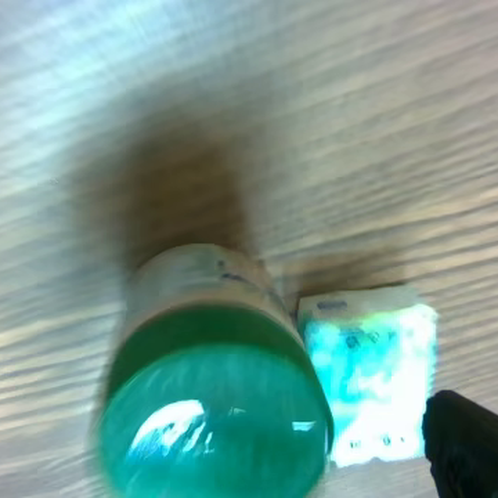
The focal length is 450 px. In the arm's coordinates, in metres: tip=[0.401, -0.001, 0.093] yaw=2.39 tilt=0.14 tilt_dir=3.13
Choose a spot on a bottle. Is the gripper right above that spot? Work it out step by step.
Bottle: at (216, 426)
Where the gripper would land: (203, 372)
Error right in the picture ≈ 0.002 m
Error up in the picture ≈ -0.011 m
Picture right, in the arm's axes = (cos(yaw), sin(yaw)) = (cos(2.39), sin(2.39)) = (-0.731, 0.683)
Picture up, in the arm's axes = (-sin(yaw), cos(yaw)) = (-0.683, -0.731)
Move = error right × picture right + error up × picture up = 0.002 × (-0.731, 0.683) + (-0.011) × (-0.683, -0.731) = (0.006, 0.009) m
New position = tip + move = (0.401, -0.001) + (0.006, 0.009) = (0.407, 0.008) m
Length of the move = √(0.006² + 0.009²) = 0.011 m
Lined up (within 0.02 m)? 0.011 < 0.02, so yes
